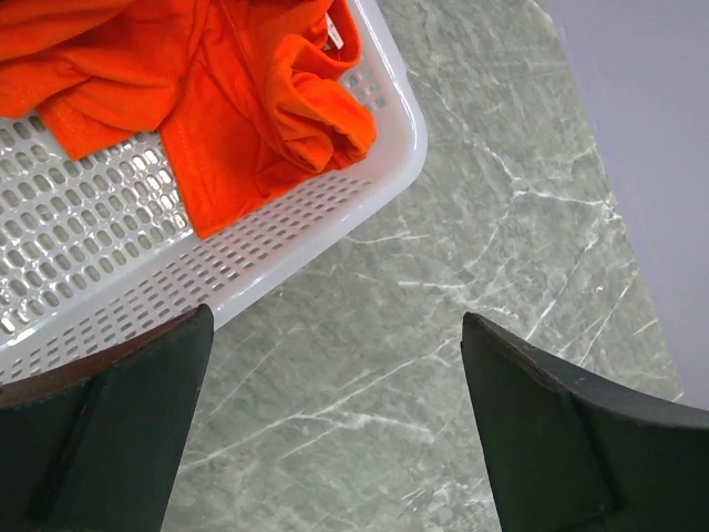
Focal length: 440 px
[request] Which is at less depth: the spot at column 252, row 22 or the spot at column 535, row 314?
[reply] The spot at column 252, row 22
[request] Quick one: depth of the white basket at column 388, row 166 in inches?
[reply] 11.3in
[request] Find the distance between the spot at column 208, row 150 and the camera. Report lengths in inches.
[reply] 12.1in
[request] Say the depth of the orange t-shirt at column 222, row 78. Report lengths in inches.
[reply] 11.9in
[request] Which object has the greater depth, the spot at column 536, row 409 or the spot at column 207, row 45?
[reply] The spot at column 207, row 45
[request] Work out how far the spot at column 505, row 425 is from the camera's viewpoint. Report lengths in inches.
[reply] 4.2in
